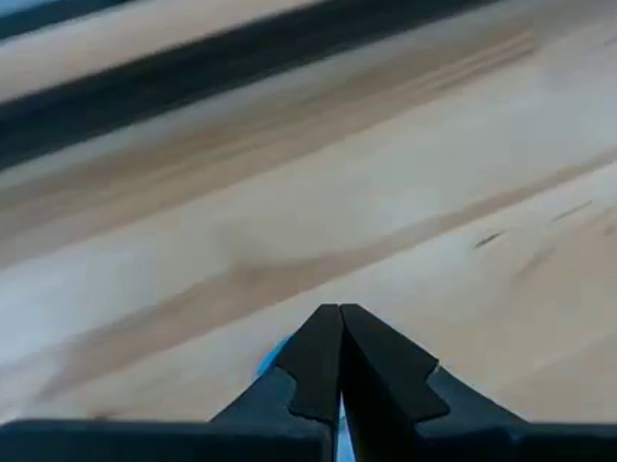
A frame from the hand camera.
depth check: the spot at (435, 125) vs the spot at (68, 34), which is farther
The spot at (435, 125).
What is the distance between the camera and the spot at (122, 440) in mm?
~34 mm.
Which is closer to the camera if you compare the spot at (535, 343) and the spot at (204, 244)?
The spot at (204, 244).
